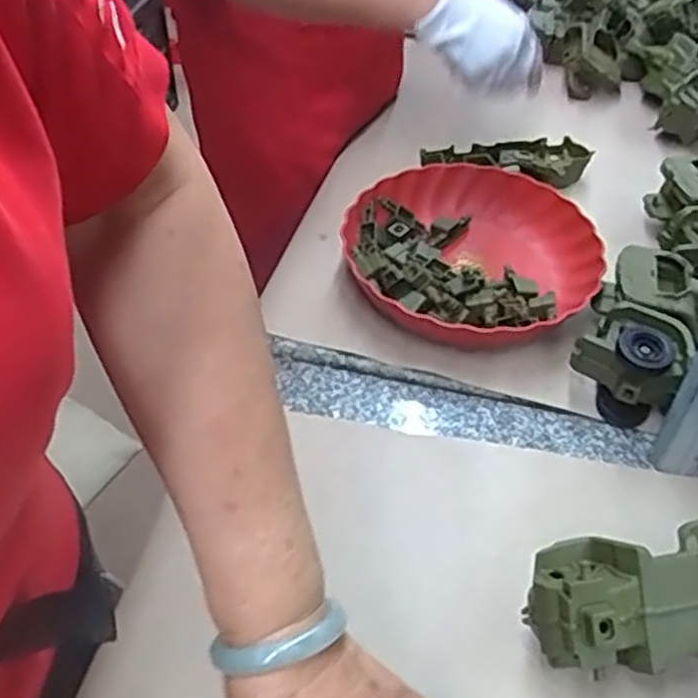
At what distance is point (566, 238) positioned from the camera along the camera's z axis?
2.567 ft

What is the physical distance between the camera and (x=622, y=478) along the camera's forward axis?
61.7cm

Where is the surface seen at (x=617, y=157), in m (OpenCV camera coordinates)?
(0.368, -0.263, 1.033)

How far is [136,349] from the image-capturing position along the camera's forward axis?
0.35m

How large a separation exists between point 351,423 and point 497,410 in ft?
0.41

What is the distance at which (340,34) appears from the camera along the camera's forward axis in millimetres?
855

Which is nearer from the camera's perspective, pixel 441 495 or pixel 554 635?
pixel 554 635

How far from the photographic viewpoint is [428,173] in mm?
829

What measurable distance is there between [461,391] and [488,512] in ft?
0.39

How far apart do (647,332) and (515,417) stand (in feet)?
0.43

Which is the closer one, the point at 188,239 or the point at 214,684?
the point at 188,239

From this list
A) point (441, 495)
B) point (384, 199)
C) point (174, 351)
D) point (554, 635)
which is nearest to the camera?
point (174, 351)

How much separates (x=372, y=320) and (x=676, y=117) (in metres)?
0.52

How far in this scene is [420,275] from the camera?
71.0cm

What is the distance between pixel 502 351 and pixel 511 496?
16.4 centimetres

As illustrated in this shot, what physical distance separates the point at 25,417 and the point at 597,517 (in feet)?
1.52

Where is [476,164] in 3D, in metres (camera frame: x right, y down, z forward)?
(0.141, -0.204, 0.845)

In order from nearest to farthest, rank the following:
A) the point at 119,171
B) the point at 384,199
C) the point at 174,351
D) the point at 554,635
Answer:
the point at 119,171 → the point at 174,351 → the point at 554,635 → the point at 384,199

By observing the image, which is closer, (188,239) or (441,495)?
(188,239)

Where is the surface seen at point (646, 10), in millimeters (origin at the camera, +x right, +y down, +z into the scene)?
(433, -493, 1084)

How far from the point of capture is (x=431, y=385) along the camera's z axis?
676mm

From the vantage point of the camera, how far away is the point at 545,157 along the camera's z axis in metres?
0.90

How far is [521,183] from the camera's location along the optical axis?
2.696 ft
